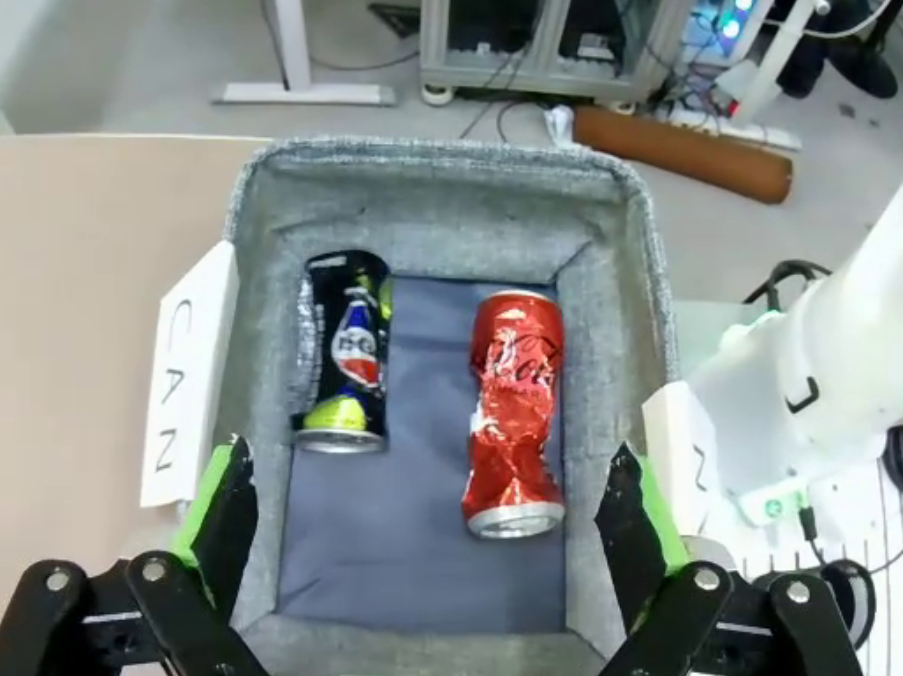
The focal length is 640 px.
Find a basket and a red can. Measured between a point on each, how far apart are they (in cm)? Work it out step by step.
Basket: pixel (435, 171), depth ≈ 35.6 cm
Red can: pixel (509, 414), depth ≈ 33.1 cm
Difference in the image plane ≈ 13.9 cm
Depth difference = 35.6 − 33.1 = 2.5 cm
Straight-line distance = √(difference in the image plane² + depth difference²) = √(13.9² + 2.5²) = 14.1 cm
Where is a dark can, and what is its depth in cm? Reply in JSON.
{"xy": [349, 352], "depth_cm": 34.9}
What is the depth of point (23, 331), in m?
0.41
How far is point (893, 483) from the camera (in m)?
0.48
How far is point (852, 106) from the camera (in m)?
1.58
